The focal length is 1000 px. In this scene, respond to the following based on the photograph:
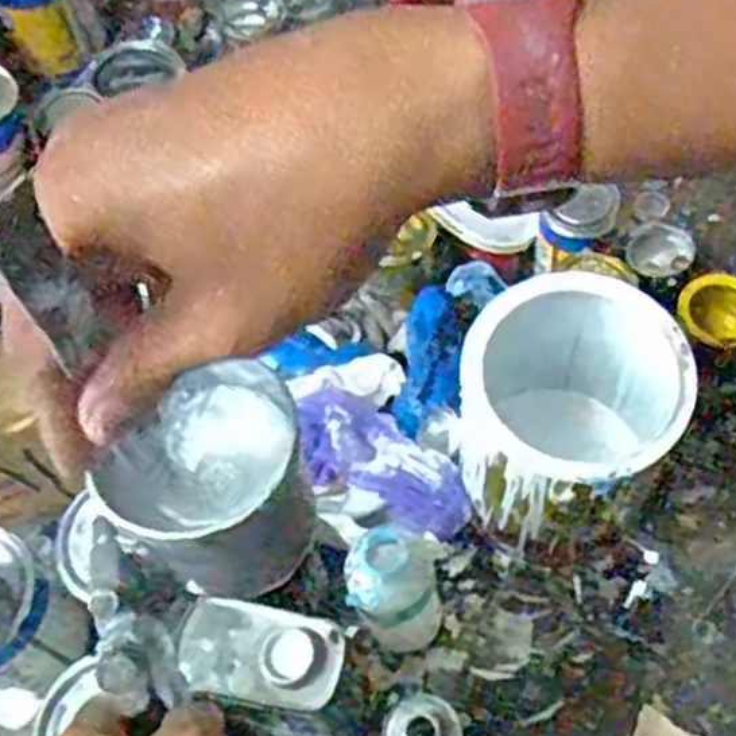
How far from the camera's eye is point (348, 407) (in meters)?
0.860

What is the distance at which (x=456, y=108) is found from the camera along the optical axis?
9.12 inches

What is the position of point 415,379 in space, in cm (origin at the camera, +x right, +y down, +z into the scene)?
(4.2, 1.0, 87.0)

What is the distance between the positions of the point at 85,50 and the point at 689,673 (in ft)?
3.015

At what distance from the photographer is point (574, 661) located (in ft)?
2.637

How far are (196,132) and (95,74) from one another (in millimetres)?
900

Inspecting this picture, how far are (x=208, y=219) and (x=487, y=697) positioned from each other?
645 mm

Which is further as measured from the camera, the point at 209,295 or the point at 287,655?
the point at 287,655

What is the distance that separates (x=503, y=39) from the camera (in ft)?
0.761

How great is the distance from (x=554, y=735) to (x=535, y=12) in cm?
66.8

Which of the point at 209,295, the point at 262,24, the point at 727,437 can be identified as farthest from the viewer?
the point at 262,24

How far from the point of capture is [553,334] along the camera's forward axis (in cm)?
83.2

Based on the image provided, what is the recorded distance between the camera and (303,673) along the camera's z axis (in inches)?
25.49

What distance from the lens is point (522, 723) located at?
30.91 inches

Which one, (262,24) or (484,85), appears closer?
(484,85)

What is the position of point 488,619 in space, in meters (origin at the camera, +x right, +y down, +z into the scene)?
(0.100, 0.208, 0.829)

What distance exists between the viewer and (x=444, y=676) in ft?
2.655

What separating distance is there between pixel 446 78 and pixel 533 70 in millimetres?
21

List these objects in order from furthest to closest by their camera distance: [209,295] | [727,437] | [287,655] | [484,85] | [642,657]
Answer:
[727,437], [642,657], [287,655], [209,295], [484,85]

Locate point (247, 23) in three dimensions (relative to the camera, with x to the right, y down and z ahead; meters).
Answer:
(-0.126, -0.362, 1.053)

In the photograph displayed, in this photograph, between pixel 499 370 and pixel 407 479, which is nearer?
pixel 407 479

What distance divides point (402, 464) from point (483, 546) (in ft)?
0.343

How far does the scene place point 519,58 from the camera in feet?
0.762
